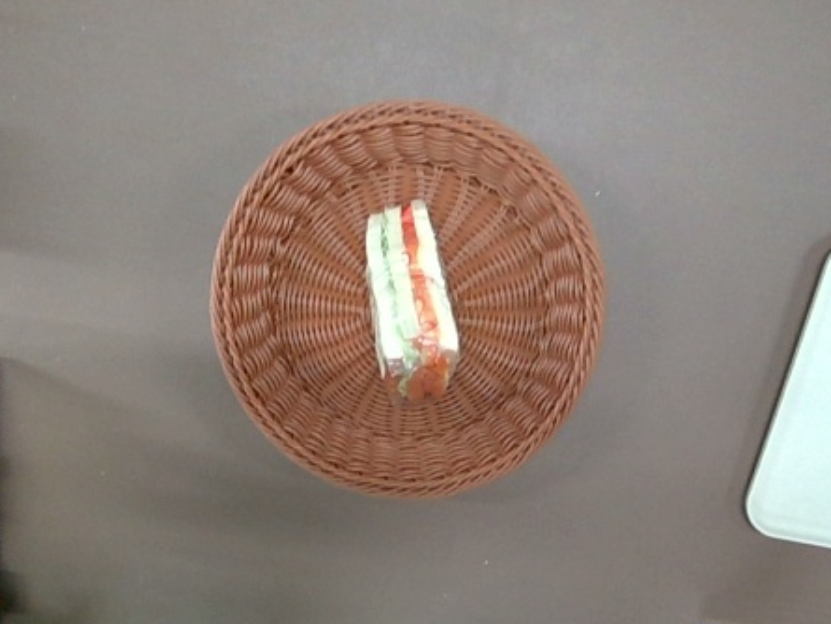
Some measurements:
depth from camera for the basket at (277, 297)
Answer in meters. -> 0.582
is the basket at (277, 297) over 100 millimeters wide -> Yes
